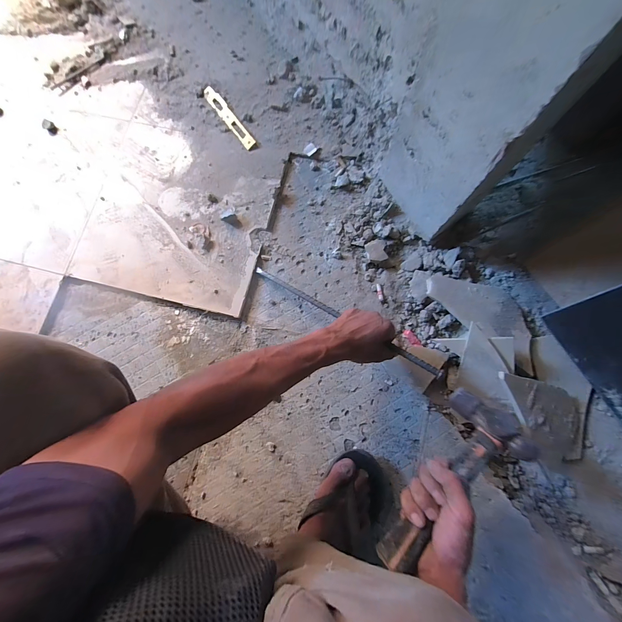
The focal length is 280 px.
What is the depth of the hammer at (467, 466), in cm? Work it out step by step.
Edge pixels: (493, 405), (411, 575)
Physical span across the line of sight ≈ 24.8 cm
Span in pixels = sqrt((493 - 411)^2 + (575 - 405)^2) = 189 px
Distance from the camera = focal length * physical span / span in pixels = 280 * 24.8 / 189 = 36.7 cm
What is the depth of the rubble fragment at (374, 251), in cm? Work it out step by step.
Edge pixels: (373, 240), (380, 262)
Physical span across the line of sight ≈ 5.0 cm
Span in pixels = sqrt((380 - 373)^2 + (262 - 240)^2) = 23 px
Distance from the camera = focal length * physical span / span in pixels = 280 * 5.0 / 23 = 60.9 cm
